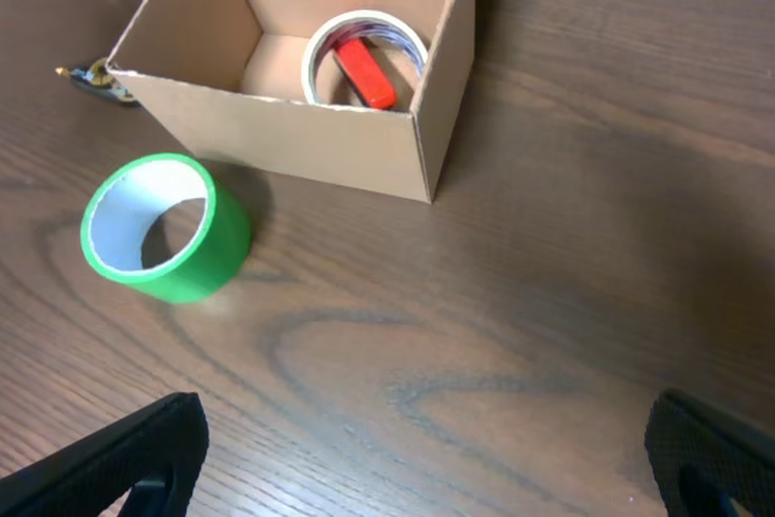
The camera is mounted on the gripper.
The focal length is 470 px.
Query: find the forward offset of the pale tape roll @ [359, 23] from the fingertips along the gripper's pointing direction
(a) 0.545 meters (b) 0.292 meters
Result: (b)
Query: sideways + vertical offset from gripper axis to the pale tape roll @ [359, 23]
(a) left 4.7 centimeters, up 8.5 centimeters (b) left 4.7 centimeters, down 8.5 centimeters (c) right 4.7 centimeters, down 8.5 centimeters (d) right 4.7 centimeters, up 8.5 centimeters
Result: (a)
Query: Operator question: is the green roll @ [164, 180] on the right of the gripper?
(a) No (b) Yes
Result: (a)
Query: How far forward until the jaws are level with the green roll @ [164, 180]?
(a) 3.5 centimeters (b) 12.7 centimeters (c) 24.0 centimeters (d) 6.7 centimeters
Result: (c)
